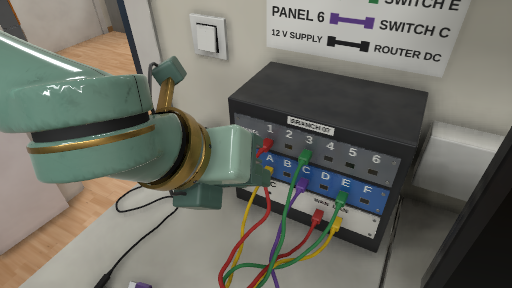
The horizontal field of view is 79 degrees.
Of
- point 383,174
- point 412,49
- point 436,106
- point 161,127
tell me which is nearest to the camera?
point 161,127

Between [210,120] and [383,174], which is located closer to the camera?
[383,174]

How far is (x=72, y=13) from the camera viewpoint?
11.840 feet

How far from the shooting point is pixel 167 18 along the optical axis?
67.2 cm

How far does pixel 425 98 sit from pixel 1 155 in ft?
5.42

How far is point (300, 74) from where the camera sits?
55.2cm

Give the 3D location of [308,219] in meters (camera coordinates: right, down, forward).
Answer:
(0.095, 0.137, 0.567)

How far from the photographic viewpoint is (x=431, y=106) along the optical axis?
0.51m

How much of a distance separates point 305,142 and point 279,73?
15.7cm

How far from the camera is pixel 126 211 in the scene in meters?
0.61

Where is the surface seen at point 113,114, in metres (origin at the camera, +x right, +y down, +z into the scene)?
(-0.081, -0.017, 0.178)

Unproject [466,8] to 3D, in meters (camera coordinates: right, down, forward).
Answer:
(0.281, -0.181, 0.416)

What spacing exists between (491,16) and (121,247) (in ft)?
2.19

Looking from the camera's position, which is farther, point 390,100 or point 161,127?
point 390,100

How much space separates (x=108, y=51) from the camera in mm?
3570

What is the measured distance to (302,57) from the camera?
57.2 centimetres

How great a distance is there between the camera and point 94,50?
11.823 ft

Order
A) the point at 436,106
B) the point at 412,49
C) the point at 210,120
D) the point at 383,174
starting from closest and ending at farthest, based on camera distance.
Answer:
1. the point at 383,174
2. the point at 412,49
3. the point at 436,106
4. the point at 210,120

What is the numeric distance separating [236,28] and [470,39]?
38.5cm

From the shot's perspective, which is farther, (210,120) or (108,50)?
(108,50)

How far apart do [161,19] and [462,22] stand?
56.1 cm

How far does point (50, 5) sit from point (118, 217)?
3770mm

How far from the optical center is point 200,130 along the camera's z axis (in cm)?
25.3
